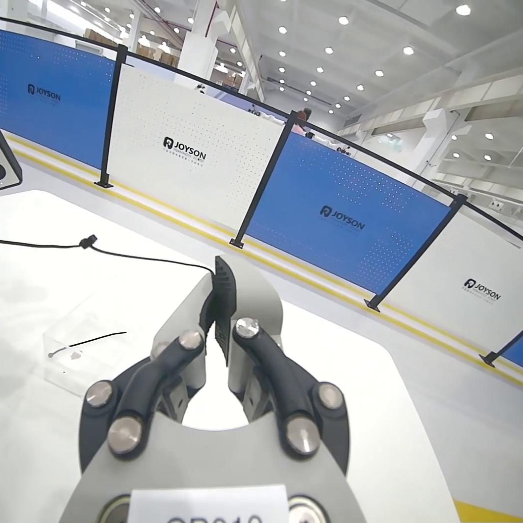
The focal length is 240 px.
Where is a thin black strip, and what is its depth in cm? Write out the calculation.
Pixel: (292, 119)
Opposite edges: (235, 245), (295, 117)
Apparent size = √((295 − 235)² + (245 − 117)²) = 141 px
Actual size ≈ 101.1 cm
Depth = focal length × actual size / apparent size = 240 × 101.1 / 141 = 172.1 cm
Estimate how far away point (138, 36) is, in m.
5.490
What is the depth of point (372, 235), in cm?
183.9
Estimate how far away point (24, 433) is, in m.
0.221
